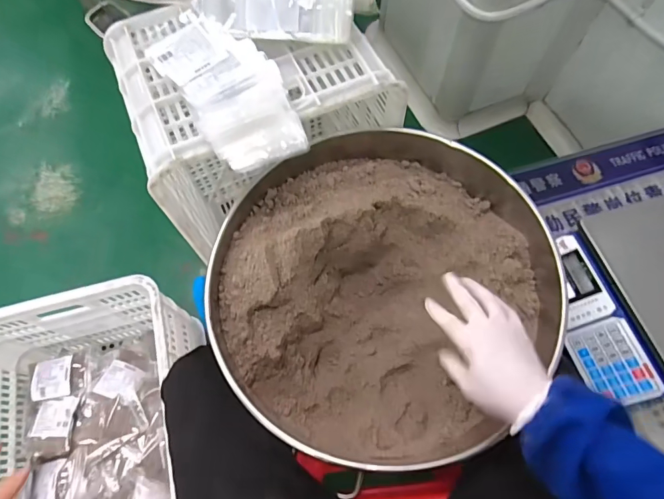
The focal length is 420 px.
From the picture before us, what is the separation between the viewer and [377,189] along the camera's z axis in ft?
2.309

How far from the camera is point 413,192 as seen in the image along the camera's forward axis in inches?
27.52

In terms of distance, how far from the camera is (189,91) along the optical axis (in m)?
0.622

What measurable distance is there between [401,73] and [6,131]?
1.310 meters

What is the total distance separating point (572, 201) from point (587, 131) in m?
0.581

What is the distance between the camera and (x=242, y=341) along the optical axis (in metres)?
0.621

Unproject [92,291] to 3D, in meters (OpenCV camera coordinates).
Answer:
(-0.458, 0.081, 0.809)

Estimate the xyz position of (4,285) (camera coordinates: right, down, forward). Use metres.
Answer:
(-0.963, 0.107, 1.245)

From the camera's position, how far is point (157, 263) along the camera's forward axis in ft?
3.887

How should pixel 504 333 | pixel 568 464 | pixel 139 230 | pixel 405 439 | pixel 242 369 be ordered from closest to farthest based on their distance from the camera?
pixel 568 464 → pixel 504 333 → pixel 242 369 → pixel 405 439 → pixel 139 230

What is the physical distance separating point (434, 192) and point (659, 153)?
628 mm

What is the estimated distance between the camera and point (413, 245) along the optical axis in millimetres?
725

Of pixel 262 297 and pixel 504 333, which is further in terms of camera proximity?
pixel 262 297

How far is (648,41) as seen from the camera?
1.041m

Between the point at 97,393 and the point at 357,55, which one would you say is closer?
the point at 357,55

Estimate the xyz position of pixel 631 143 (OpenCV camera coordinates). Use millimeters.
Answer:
(693, -246, 979)

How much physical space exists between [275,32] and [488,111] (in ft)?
3.401

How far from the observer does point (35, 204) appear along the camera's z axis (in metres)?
1.294

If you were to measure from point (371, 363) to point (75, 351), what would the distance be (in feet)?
2.345

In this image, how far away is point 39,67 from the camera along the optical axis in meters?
1.872

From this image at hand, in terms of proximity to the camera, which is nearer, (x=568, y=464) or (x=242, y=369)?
(x=568, y=464)

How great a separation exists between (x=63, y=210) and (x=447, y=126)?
48.32 inches

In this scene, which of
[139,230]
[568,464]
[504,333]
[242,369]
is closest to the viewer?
[568,464]
